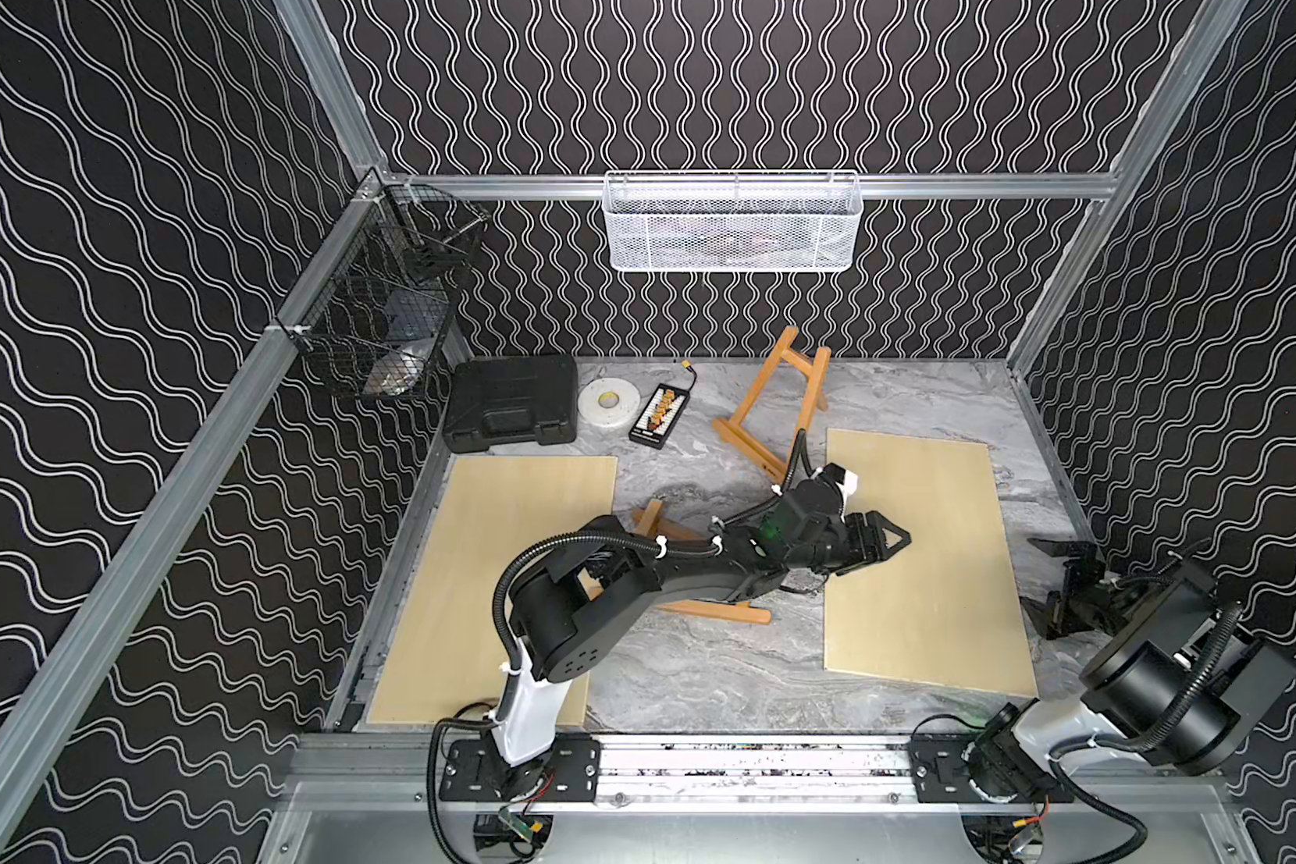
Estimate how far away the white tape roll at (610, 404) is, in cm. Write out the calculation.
Edge pixels: (578, 404), (641, 404)
True size ≈ 12.5 cm
Size in the image = 641 - 578 = 63 px
Focal length ≈ 580 px
Depth = focal length · true size / size in the image = 580 · 12.5 / 63 = 115.1 cm
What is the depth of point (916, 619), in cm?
88.9
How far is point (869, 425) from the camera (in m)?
1.126
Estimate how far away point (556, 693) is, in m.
0.583
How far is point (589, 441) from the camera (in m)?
1.104
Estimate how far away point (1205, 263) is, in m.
0.784
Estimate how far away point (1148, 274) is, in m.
0.896
